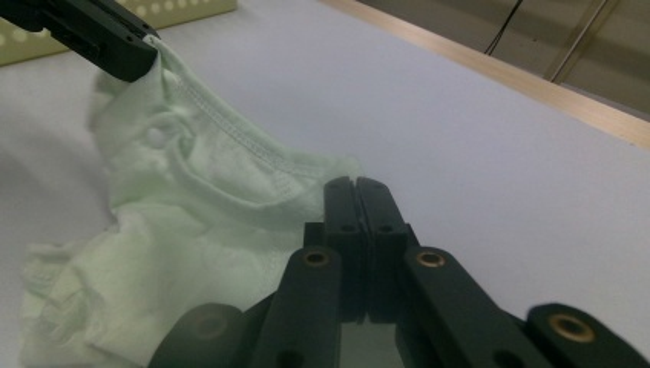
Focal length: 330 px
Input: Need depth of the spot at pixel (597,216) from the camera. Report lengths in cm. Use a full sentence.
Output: Looking through the camera, the spot at pixel (597,216) is about 23.0 centimetres away.
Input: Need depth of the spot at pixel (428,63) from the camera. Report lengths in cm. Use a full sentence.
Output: Looking through the camera, the spot at pixel (428,63) is about 36.2 centimetres away.
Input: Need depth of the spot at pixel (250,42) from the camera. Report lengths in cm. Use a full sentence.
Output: Looking through the camera, the spot at pixel (250,42) is about 36.2 centimetres away.
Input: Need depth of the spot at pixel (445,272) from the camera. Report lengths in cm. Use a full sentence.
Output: Looking through the camera, the spot at pixel (445,272) is about 6.5 centimetres away.
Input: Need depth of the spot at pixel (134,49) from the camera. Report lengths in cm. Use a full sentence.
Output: Looking through the camera, the spot at pixel (134,49) is about 14.5 centimetres away.
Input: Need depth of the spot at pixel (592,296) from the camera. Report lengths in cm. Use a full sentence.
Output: Looking through the camera, the spot at pixel (592,296) is about 18.8 centimetres away.
